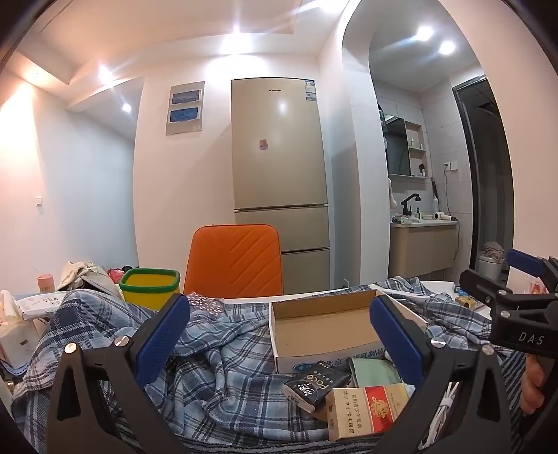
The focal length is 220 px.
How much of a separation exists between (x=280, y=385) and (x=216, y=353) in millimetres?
105

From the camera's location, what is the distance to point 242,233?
74.2 centimetres

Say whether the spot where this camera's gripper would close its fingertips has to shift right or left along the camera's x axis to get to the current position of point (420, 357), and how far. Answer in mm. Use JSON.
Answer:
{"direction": "right", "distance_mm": 51}

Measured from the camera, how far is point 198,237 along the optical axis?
769mm

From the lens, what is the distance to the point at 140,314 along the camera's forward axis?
0.231 meters

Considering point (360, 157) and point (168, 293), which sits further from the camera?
point (360, 157)

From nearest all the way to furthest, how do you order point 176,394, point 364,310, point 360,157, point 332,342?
point 176,394
point 332,342
point 364,310
point 360,157

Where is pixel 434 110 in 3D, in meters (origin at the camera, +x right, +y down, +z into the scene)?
(1.668, -1.309, 1.555)

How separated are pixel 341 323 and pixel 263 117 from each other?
3.630ft

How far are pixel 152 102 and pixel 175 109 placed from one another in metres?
0.290

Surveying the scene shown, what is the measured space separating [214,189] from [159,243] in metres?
0.641

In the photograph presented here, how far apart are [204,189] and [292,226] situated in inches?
32.39

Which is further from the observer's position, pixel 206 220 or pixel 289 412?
pixel 206 220

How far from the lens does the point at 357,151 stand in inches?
49.36

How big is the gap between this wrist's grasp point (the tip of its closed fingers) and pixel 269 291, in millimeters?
572

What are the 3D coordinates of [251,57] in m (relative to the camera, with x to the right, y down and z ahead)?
(-0.242, -1.622, 1.473)

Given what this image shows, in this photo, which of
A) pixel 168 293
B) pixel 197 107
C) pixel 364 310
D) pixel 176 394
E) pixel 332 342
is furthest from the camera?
pixel 197 107

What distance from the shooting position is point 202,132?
151.6cm

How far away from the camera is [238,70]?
1480mm

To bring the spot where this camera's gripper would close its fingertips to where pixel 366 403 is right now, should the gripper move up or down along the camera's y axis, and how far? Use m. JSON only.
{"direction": "down", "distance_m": 0.125}

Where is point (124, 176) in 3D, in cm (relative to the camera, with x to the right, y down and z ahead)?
(-248.4, -91.0, 273.0)

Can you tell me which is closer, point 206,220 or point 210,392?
point 210,392

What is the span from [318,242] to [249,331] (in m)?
0.879

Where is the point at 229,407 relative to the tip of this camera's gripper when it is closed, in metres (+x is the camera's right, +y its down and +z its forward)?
(-0.057, 0.166, 0.053)

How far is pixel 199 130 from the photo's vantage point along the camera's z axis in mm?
1511

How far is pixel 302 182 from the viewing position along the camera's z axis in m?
1.151

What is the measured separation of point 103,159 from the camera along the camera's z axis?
220.0 centimetres
